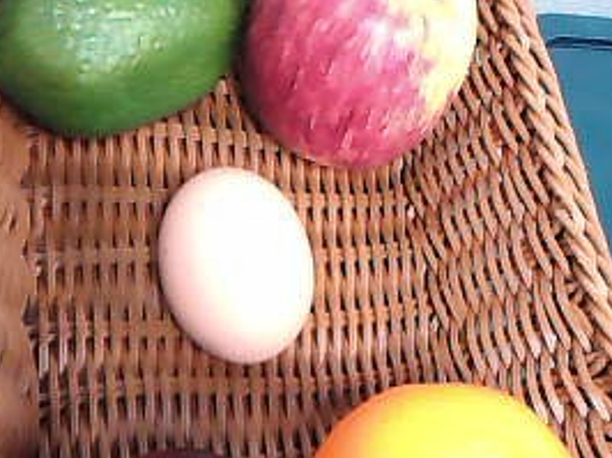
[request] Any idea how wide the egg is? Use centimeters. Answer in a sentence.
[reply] My estimate is 4.3 cm.
